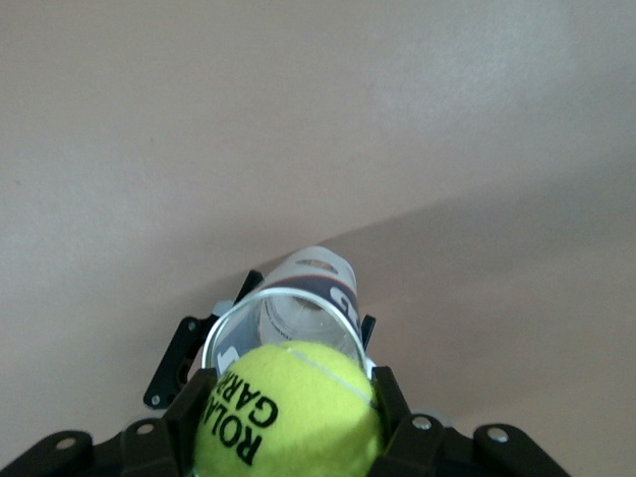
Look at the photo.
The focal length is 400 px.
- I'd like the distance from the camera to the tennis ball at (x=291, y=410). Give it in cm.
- Looks like 10.8 cm.
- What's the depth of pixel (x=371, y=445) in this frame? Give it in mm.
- The camera is 110 mm from pixel (x=371, y=445).
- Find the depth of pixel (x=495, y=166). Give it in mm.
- 354 mm from the camera.
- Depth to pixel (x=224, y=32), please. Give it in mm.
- Depth: 346 mm.
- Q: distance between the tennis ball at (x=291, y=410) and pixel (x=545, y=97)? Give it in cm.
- They're about 35.5 cm apart.
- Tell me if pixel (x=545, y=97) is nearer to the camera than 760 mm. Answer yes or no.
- Yes.
